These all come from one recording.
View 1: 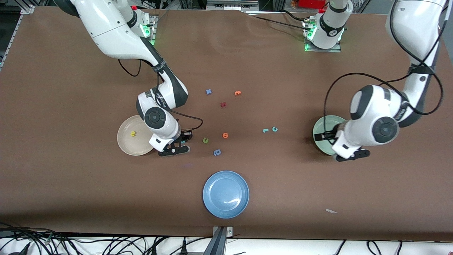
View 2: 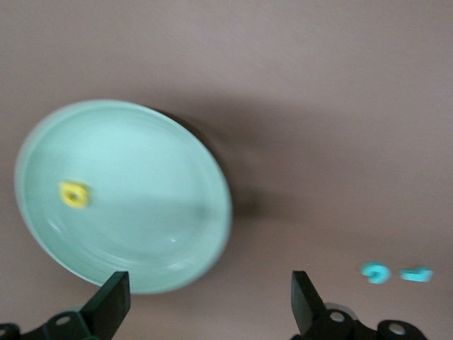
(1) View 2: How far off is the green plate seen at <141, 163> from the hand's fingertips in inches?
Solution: ~5.7 inches
